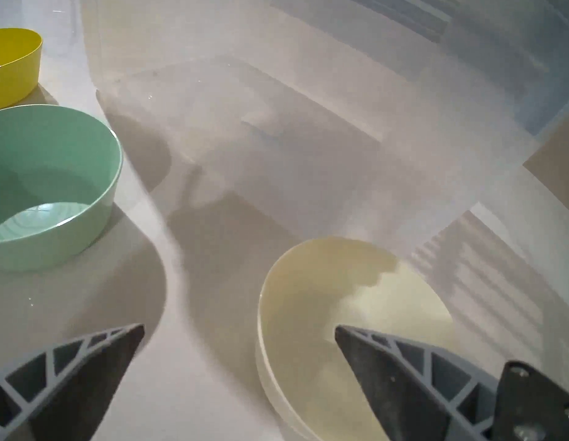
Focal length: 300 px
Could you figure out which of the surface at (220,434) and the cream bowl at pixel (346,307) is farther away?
The cream bowl at pixel (346,307)
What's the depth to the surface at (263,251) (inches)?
8.6 in
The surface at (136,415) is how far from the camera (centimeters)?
12.3 cm
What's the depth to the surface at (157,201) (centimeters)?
21.5 cm
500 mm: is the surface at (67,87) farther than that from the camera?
No
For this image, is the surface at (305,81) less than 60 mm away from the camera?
No
